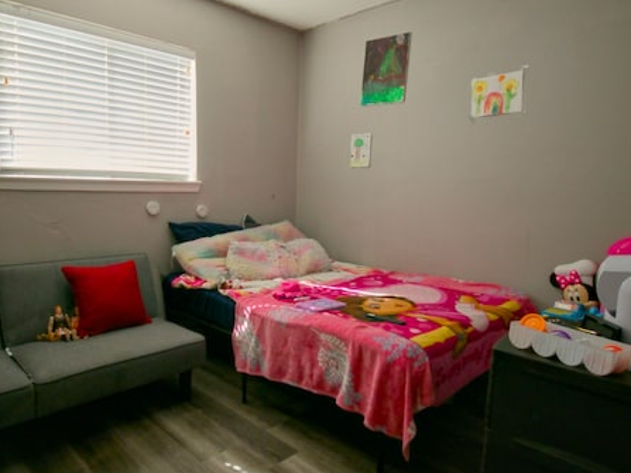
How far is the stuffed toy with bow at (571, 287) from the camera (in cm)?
233.2
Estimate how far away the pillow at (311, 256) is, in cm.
325.8
